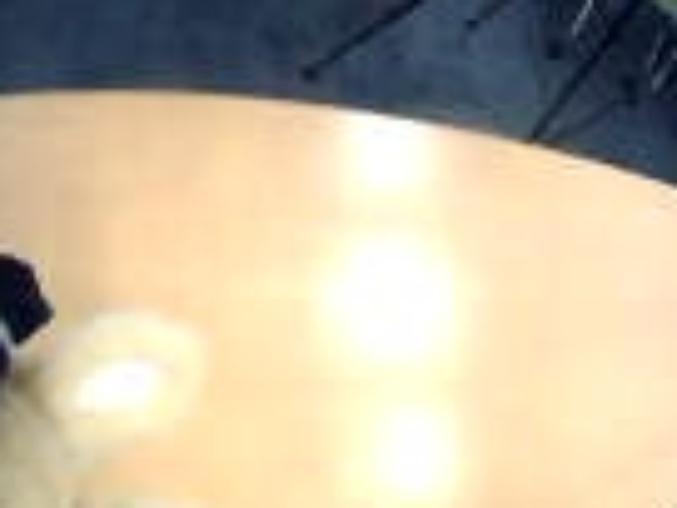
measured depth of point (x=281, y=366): 8.0 inches
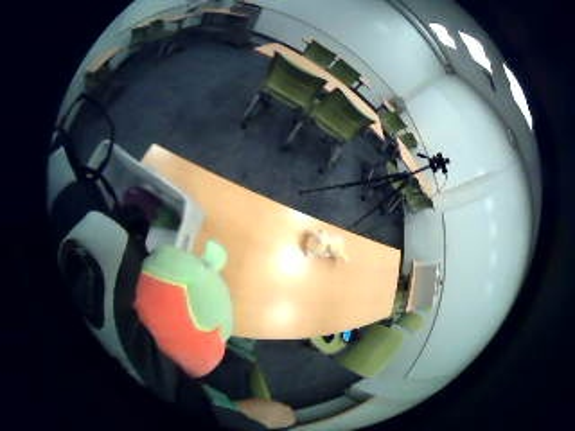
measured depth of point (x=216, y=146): 49.5 inches
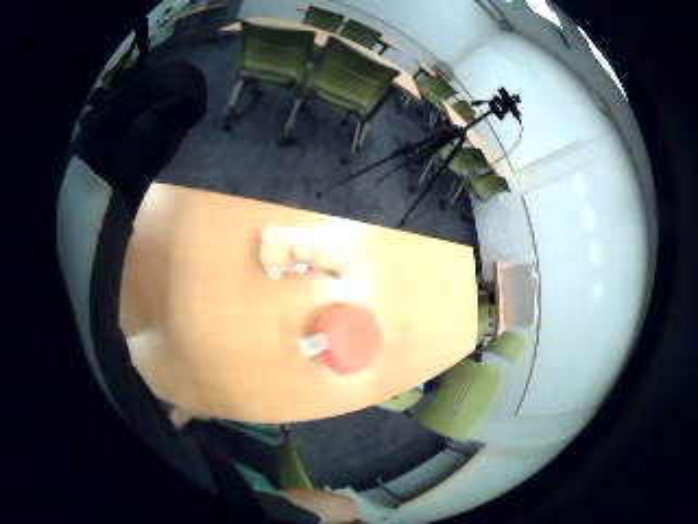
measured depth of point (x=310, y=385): 10.5 inches
